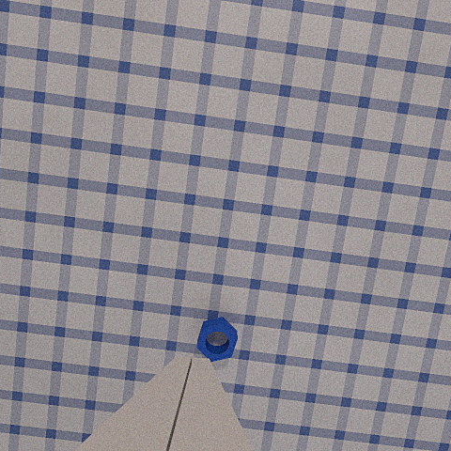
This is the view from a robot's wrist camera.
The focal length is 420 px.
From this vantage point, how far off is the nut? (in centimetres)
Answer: The camera is 18.8 centimetres from the nut.
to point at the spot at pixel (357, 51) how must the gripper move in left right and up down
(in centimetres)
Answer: Move the gripper 6.5 centimetres right and 11.8 centimetres up.
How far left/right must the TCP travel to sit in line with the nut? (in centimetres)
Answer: Something like 0.7 centimetres right.
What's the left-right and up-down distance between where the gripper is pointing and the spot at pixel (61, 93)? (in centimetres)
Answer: 5.8 centimetres left and 10.1 centimetres up, then it's aligned.
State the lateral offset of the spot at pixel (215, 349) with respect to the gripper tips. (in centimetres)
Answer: About 0.6 centimetres right.
